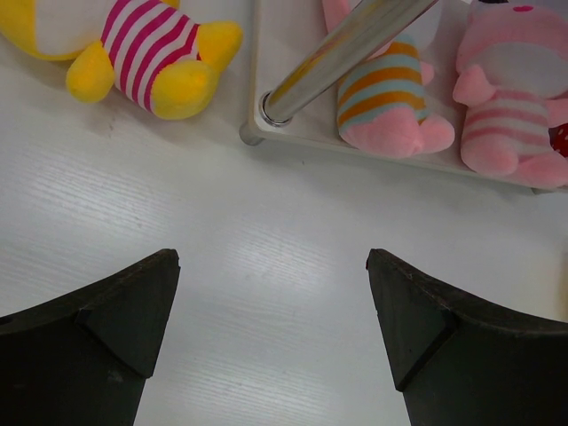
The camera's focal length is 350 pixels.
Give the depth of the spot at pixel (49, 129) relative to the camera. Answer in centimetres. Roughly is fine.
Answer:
roughly 27 cm
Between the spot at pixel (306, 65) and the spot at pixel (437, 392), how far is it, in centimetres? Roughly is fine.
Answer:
roughly 19 cm
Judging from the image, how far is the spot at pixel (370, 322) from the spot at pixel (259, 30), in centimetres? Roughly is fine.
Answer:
roughly 31 cm
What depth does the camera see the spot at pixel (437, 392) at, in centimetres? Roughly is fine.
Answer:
roughly 9 cm
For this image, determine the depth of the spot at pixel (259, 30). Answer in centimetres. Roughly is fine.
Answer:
roughly 28 cm
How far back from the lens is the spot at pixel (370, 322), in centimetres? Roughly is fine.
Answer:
roughly 38 cm
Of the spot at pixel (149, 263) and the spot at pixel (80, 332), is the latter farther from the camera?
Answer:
no
